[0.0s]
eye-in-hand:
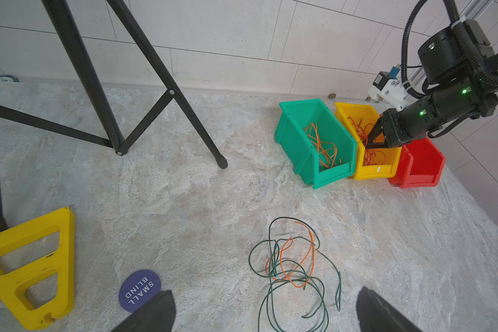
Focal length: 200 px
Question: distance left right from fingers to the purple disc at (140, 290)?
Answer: Left 16.4cm.

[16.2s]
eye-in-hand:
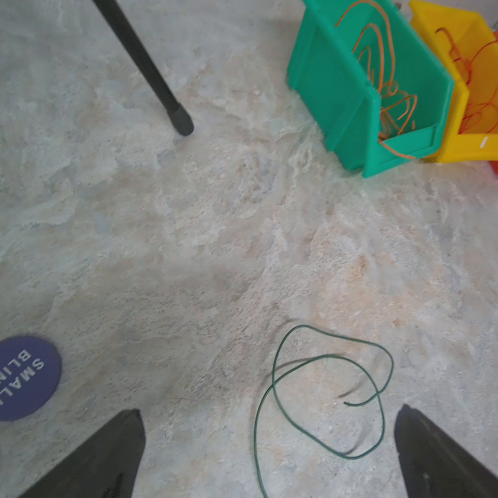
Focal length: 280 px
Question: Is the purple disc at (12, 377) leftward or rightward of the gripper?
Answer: Left.

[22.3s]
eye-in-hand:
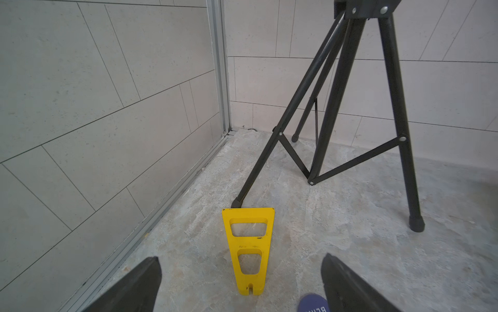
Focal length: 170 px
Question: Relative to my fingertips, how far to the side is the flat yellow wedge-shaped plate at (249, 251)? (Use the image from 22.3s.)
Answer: Right 1.0cm.

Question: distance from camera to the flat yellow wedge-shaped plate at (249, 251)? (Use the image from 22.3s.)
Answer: 26.4cm.

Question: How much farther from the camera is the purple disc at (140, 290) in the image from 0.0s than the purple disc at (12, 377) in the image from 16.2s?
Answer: 8.1cm.

